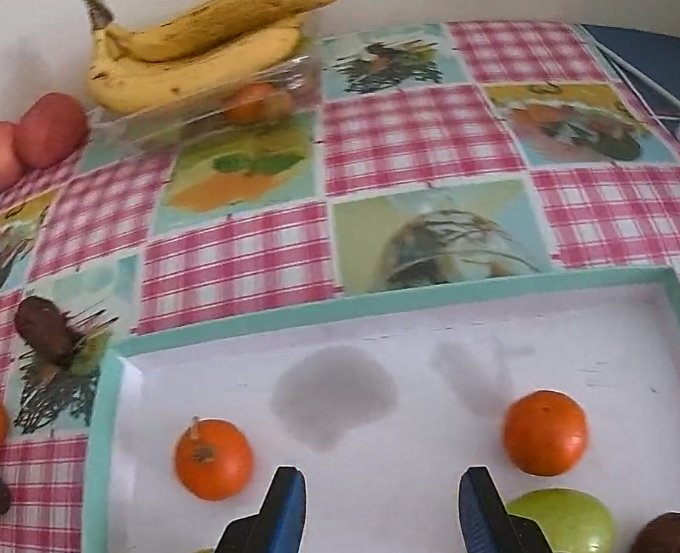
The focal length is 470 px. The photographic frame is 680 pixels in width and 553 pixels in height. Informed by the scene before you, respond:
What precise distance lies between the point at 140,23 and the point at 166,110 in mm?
190

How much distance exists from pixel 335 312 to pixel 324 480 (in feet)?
0.250

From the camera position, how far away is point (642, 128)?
0.283 metres

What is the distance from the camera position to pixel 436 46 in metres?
0.383

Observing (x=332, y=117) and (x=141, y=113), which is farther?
(x=332, y=117)

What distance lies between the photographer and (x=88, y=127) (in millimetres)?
425

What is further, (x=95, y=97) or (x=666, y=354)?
(x=95, y=97)

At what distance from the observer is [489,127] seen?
0.296m

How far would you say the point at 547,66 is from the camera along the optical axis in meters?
0.347

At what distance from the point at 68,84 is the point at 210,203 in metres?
0.320

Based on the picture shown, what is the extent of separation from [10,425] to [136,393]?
0.118m

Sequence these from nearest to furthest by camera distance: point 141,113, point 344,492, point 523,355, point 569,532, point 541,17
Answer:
point 569,532 < point 344,492 < point 523,355 < point 141,113 < point 541,17

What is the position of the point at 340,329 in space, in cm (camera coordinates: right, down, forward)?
(0.0, 2.5, 22.1)

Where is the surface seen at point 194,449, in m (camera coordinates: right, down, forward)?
(-0.062, 0.069, 0.177)

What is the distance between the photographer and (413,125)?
1.019ft

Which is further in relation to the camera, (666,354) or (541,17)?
(541,17)

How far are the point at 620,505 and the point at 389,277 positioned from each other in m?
0.161

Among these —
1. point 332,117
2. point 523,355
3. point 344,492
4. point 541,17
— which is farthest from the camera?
point 541,17

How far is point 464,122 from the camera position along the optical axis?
304mm

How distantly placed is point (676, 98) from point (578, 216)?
18.8cm

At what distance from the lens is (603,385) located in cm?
18.8

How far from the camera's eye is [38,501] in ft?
0.686

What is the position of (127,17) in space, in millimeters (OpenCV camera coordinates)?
(-219, -275, 389)
